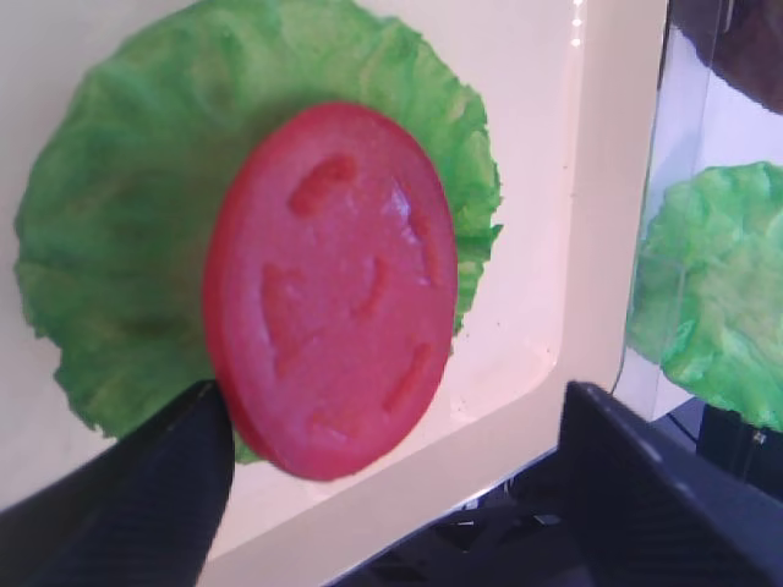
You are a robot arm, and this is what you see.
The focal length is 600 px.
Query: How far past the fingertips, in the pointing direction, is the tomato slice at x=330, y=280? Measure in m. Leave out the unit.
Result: 0.007
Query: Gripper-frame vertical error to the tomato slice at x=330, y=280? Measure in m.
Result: 0.024 up
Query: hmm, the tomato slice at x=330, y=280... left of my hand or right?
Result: left
